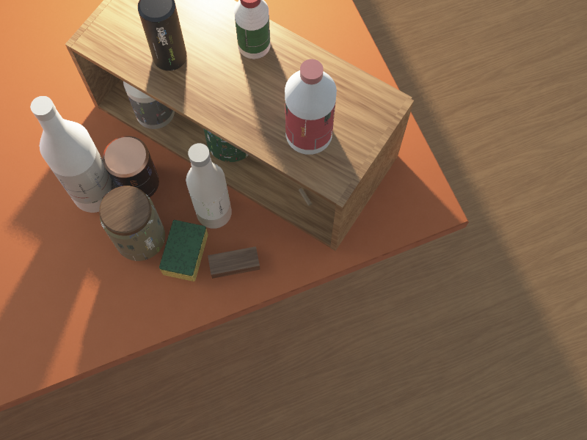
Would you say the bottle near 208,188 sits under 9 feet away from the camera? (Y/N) Y
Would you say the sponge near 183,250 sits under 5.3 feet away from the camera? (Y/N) Y
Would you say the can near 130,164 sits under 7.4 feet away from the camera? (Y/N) Y
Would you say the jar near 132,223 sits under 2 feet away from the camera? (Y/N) N
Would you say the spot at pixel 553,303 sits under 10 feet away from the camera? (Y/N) Y
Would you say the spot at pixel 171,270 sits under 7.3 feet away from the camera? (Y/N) Y
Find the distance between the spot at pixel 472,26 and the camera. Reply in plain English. About 7.4 feet from the camera.
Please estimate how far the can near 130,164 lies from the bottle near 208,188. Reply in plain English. They're about 0.5 feet apart.
